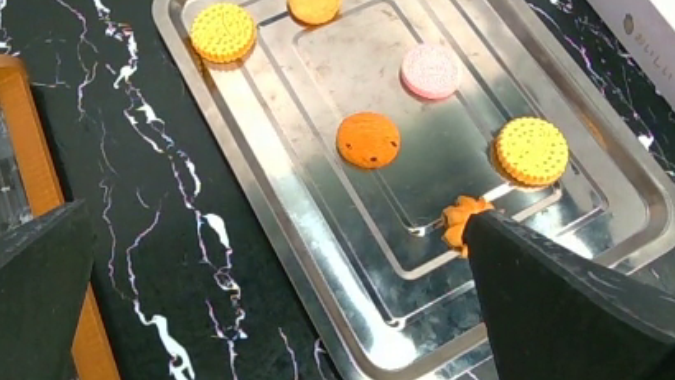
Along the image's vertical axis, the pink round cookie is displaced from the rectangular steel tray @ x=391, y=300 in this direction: up.
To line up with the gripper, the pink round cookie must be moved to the left in this image.
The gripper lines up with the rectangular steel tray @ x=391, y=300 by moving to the right.
